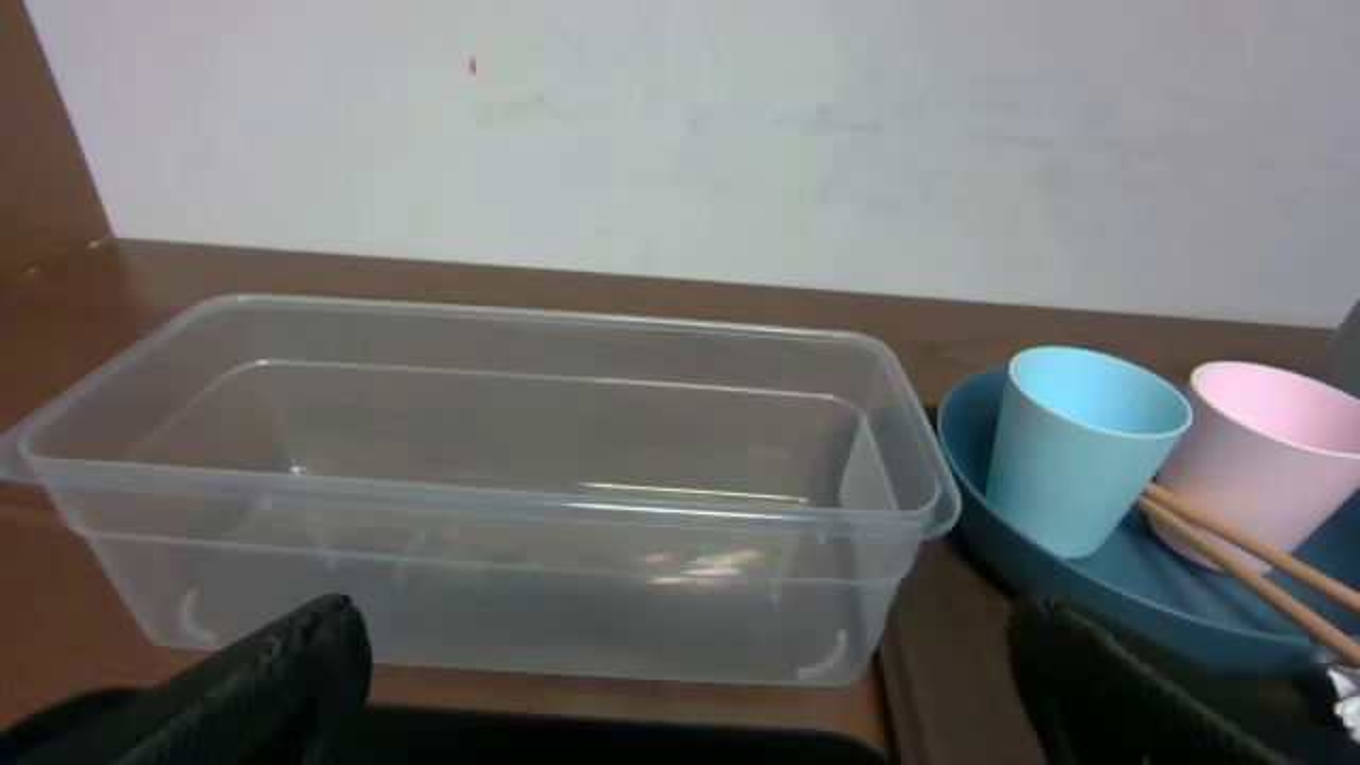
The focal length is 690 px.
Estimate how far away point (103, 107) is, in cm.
57.2
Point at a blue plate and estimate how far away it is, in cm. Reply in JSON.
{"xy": [1254, 644], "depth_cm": 24.7}
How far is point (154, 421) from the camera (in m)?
0.282
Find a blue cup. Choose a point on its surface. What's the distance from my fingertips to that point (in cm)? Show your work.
Where the fingertips would meet: at (678, 628), depth ≈ 9.5 cm
Blue cup: at (1084, 434), depth ≈ 28.4 cm
Forward = object depth - fingertip depth = 28.4 - 9.5 = 18.9 cm
Right of the fingertips ≈ 16.7 cm
Down from the fingertips ≈ -1.3 cm
Straight-line distance = √(forward² + right² + down²) = √(18.9² + 16.7² + (-1.3)²) = 25.3 cm
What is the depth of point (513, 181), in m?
0.583
